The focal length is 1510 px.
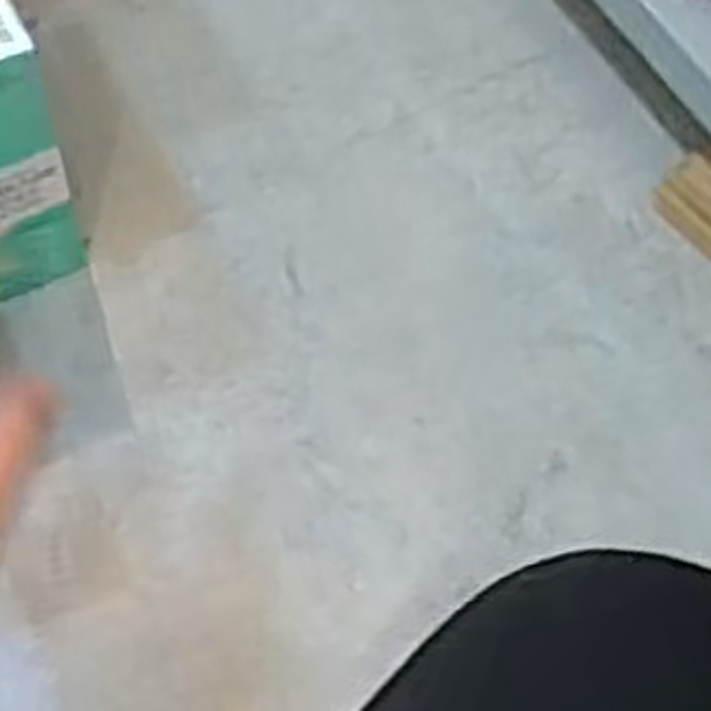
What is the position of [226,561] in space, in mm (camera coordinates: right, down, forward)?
(-60, 95, 699)

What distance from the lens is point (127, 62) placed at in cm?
81.8

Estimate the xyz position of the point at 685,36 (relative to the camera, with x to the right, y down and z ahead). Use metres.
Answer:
(0.152, -0.147, 0.696)

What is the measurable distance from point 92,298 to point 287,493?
0.14m

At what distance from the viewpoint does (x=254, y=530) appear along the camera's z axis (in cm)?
70.6

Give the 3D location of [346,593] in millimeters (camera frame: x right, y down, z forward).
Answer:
(-4, 110, 692)

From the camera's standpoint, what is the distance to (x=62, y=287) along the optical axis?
76.1 cm

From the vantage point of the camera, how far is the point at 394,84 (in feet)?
2.74

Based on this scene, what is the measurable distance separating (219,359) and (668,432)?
0.22m

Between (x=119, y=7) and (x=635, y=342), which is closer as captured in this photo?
(x=635, y=342)

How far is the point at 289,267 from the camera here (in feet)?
2.54

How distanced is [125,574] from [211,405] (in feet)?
0.31

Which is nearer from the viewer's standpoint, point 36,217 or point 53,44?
point 36,217

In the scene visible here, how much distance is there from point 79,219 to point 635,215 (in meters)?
0.29

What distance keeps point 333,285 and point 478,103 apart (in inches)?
5.46

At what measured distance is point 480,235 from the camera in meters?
0.78

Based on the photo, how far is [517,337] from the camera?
752 mm

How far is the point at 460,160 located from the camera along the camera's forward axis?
2.645ft

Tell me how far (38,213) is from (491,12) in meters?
0.30

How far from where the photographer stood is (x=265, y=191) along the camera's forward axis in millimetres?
795
